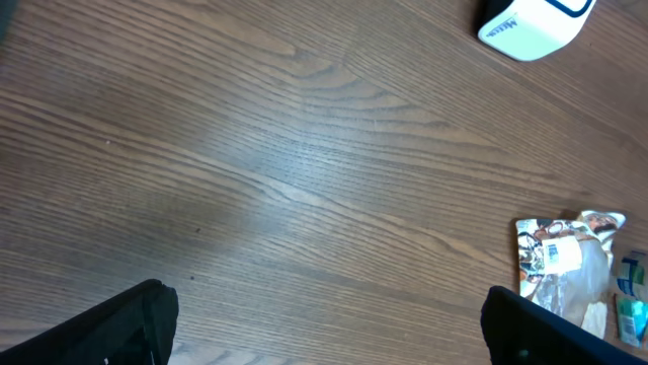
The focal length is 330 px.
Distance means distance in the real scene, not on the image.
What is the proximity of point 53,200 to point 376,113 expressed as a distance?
28.6 cm

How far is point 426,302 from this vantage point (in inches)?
14.53

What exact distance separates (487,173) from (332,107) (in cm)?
20.6

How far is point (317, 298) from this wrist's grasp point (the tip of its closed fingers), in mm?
244

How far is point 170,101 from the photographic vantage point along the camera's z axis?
0.890ft

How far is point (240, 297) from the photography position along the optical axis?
300 mm

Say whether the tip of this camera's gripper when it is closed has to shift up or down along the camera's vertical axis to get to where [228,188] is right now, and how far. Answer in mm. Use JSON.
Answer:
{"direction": "up", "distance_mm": 30}

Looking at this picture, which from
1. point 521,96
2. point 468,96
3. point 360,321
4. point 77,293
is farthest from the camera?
point 521,96

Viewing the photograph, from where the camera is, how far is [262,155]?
0.980 ft

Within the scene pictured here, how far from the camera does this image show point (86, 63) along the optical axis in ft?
0.821

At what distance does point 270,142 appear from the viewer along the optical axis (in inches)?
11.83

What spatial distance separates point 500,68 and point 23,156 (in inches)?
18.40

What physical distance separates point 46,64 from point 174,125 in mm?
97

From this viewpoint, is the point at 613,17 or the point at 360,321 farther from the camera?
the point at 613,17

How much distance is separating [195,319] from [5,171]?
0.183 metres

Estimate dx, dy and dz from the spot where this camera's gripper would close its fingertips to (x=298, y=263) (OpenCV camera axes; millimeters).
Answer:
(-25, 43, 221)

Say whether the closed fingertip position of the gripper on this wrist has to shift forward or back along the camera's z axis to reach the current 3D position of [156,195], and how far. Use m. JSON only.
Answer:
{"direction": "forward", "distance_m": 0.177}

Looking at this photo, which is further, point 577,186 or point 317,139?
point 577,186

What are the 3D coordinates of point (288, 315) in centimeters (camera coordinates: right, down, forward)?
(-3.6, 12.7, 31.6)

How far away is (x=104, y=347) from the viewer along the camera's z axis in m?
0.070

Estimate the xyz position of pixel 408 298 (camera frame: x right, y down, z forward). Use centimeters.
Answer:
(9.1, 12.6, 36.0)

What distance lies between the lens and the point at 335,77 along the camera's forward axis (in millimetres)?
317

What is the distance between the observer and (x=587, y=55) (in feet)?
1.413

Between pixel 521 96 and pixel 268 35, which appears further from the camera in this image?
pixel 521 96

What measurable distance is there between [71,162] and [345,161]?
22.9 centimetres

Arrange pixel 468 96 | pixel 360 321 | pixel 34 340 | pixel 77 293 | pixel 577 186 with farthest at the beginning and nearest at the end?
pixel 577 186
pixel 468 96
pixel 360 321
pixel 77 293
pixel 34 340

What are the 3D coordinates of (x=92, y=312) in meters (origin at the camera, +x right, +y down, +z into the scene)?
(-0.051, 0.028, 0.071)
